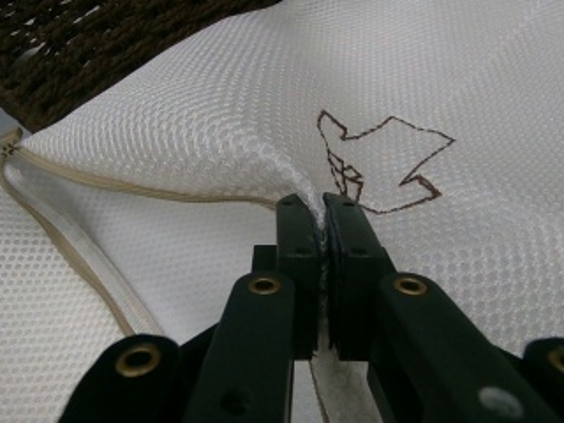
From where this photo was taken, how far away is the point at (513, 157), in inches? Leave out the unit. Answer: 7.3
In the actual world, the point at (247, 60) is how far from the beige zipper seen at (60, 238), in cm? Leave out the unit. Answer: 11.6
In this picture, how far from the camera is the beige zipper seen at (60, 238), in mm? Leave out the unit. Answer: 171
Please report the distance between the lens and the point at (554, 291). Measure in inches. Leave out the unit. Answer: 4.8
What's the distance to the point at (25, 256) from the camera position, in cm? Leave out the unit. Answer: 16.5
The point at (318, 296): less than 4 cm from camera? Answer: no
